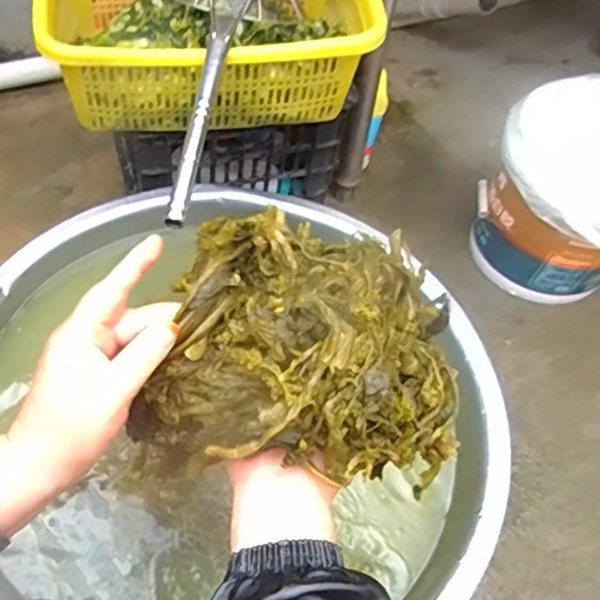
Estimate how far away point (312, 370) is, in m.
0.346
